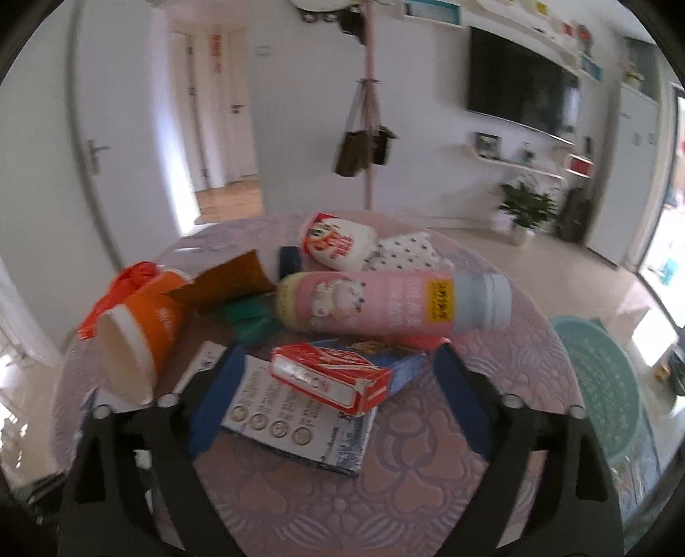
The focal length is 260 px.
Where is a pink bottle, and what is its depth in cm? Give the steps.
Position in the image: (374, 304)
Opposite edges: (393, 335), (394, 272)
Size in the image = sqrt((394 - 393)^2 + (335 - 272)^2) = 63 px
Physical size: about 4.3 cm
Depth = focal length * physical size / size in the image = 260 * 4.3 / 63 = 17.7 cm
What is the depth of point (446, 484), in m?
0.122
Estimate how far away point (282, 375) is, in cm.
13.2
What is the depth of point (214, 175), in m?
2.750
